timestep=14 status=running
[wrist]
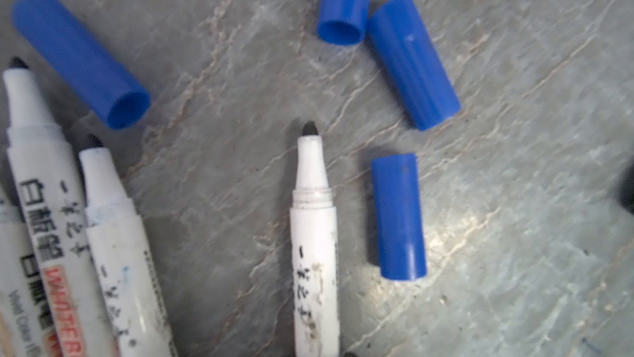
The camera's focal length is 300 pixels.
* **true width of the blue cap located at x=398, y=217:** 13 mm
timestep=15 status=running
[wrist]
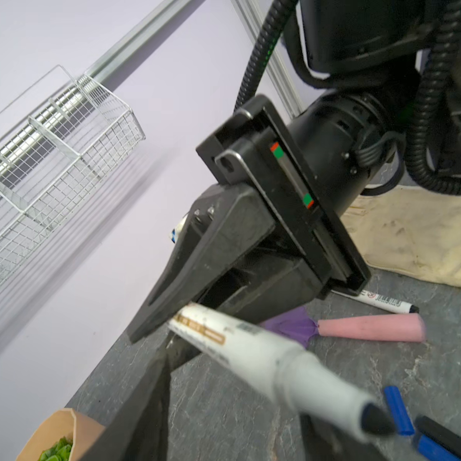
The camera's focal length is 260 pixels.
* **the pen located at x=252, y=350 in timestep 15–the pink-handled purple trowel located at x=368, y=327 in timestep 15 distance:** 260 mm
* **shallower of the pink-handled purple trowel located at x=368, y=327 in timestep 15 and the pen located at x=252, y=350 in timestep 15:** The pen
